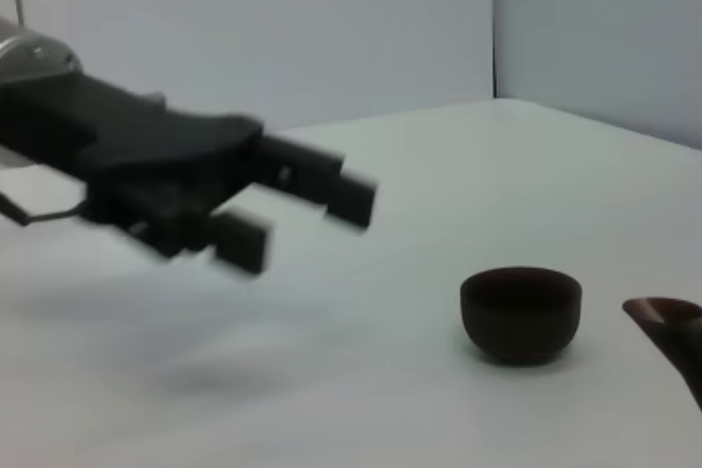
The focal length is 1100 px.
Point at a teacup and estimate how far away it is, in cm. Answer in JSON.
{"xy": [522, 314], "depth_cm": 44.4}
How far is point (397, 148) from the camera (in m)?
0.839
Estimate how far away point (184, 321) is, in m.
0.523
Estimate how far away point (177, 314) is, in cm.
53.1
